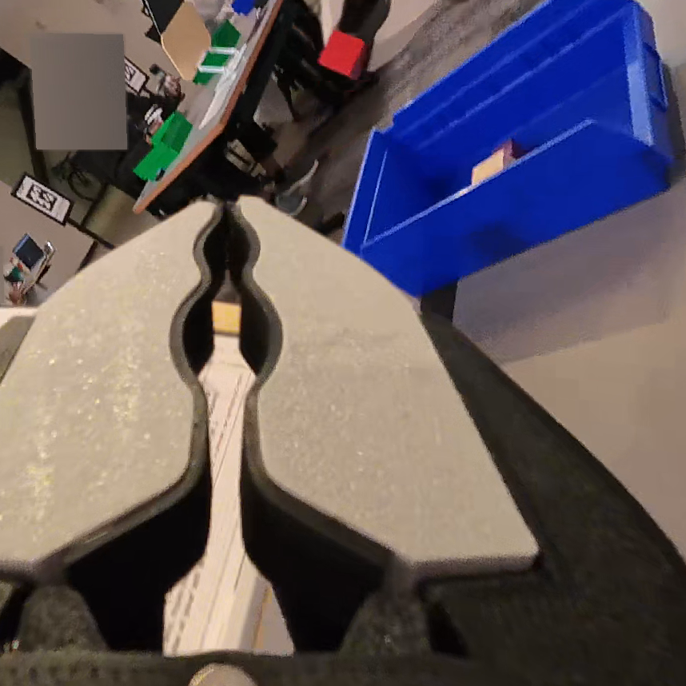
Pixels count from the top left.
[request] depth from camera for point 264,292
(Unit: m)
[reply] 0.098 m
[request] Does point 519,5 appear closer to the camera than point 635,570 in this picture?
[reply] no
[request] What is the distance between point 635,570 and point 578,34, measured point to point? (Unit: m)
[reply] 0.682 m
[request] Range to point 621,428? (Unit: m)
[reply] 0.480 m
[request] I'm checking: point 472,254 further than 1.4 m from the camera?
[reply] no
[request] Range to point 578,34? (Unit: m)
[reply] 0.640 m
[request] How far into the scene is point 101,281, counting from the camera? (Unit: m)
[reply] 0.096 m
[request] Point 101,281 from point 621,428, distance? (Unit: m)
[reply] 0.446 m
